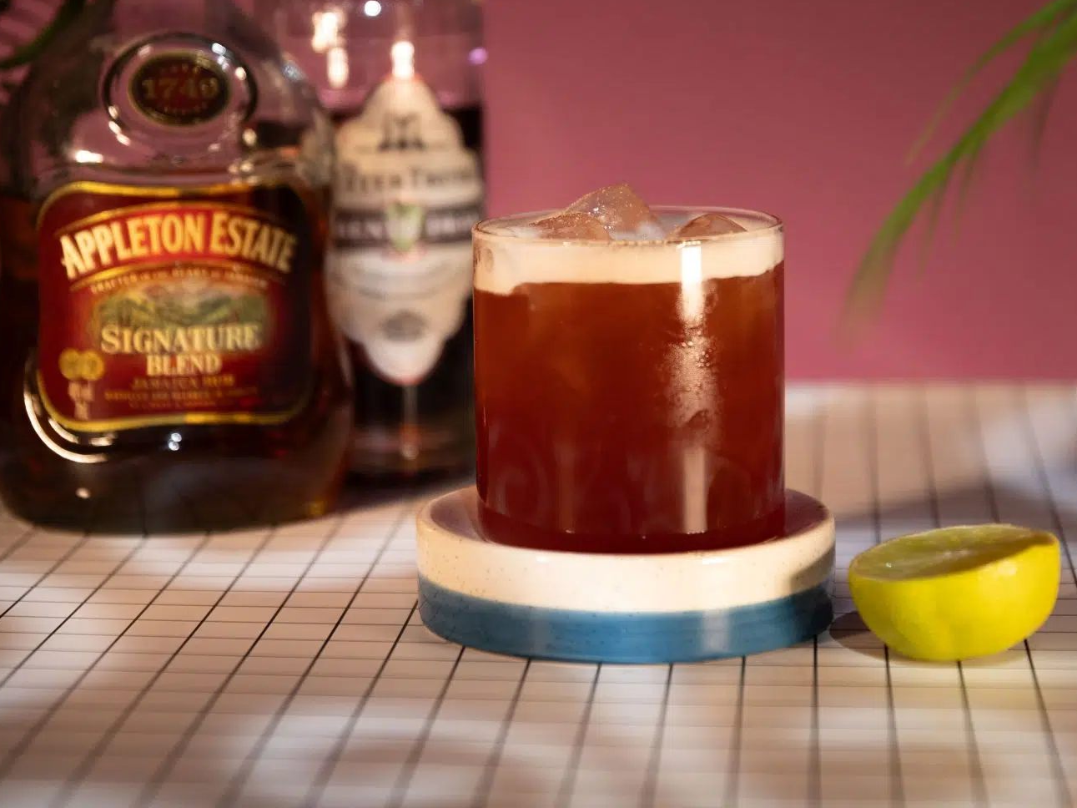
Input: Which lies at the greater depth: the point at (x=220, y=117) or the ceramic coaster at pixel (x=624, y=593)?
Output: point at (x=220, y=117)
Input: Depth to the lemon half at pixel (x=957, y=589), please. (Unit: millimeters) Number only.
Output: 851
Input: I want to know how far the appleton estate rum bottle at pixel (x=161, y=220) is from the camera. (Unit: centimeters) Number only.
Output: 101.5
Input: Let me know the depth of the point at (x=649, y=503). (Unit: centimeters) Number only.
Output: 89.2
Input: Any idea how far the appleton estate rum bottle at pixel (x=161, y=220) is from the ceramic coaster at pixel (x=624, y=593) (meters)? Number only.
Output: 0.228
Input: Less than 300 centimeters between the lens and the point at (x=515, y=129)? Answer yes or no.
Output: yes
